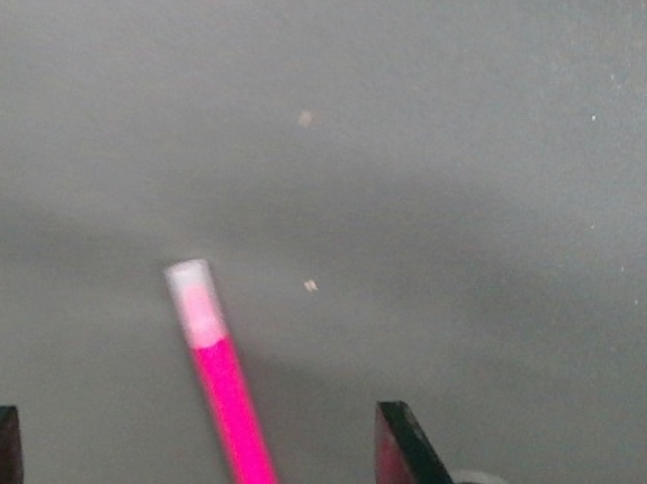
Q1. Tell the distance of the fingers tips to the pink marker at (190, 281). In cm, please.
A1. 10 centimeters

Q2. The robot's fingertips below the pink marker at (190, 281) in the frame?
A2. yes

